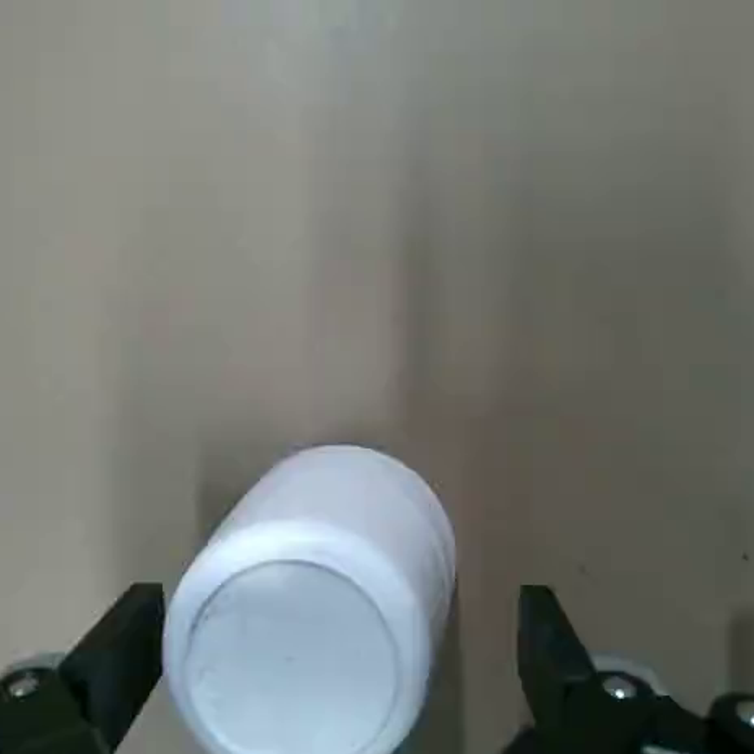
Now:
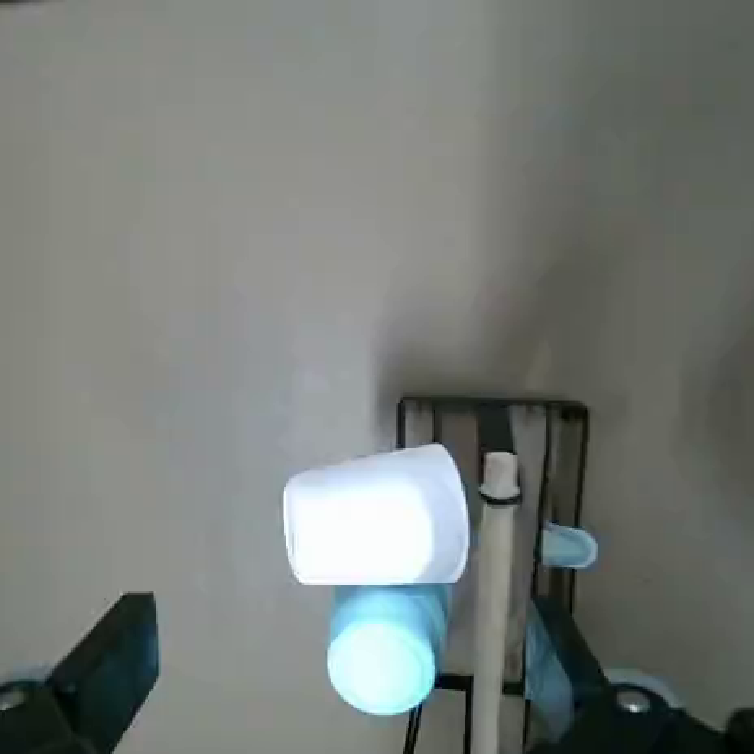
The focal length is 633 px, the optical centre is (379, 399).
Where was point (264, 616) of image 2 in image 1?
out of view
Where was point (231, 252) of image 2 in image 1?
[396, 318]
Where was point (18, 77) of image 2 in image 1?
out of view
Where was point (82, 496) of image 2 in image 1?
out of view
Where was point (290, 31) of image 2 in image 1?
out of view
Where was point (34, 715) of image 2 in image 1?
on the gripper
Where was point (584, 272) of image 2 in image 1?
out of view
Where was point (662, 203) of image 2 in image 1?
out of view
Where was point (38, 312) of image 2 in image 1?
out of view
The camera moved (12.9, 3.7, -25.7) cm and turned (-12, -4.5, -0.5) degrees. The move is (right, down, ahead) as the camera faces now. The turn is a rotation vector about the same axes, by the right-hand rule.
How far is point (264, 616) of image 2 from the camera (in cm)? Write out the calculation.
Same point in image 1: out of view, so can't triangulate
Depth by eye ~ 50.9 cm
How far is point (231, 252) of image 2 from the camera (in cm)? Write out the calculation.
Same point in image 1: (396, 318)
Lens distortion: small
Without the rotation = (396, 318) rotated by (12, 4.5, 0.5) degrees = (450, 177)
Parallax in x = 450 - 231 = 219 px
Pixels from centre = 450 - 379 = 71 px
Depth = (focal length * move right - pixels from centre * move ahead) / parallax = (633 * 12.9 - 71 * (-25.7)) / 219 = (8165.7 - (-1824.7)) / 219 = 9990.4 / 219 = 45.6 cm
